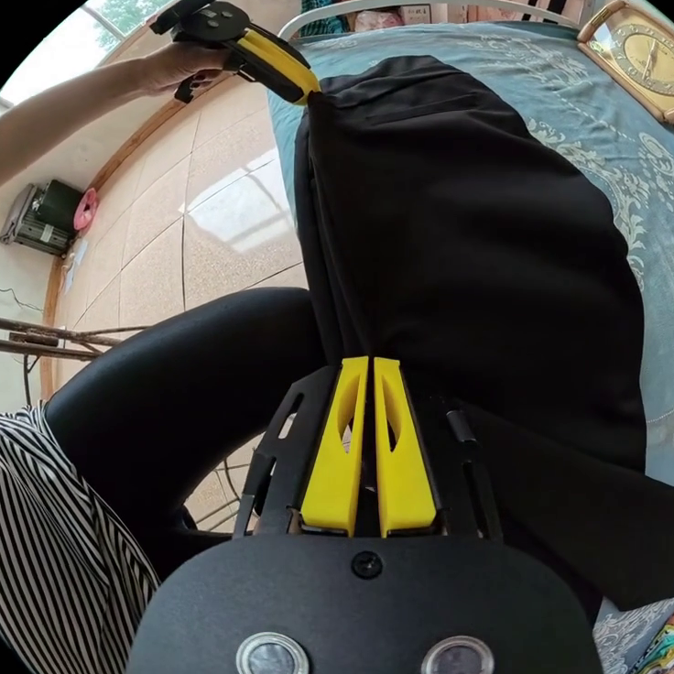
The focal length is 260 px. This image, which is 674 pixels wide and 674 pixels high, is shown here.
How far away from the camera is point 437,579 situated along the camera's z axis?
3.3cm

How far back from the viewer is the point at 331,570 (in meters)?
0.038

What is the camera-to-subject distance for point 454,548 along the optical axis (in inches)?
1.51

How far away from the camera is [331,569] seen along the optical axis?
0.125 ft
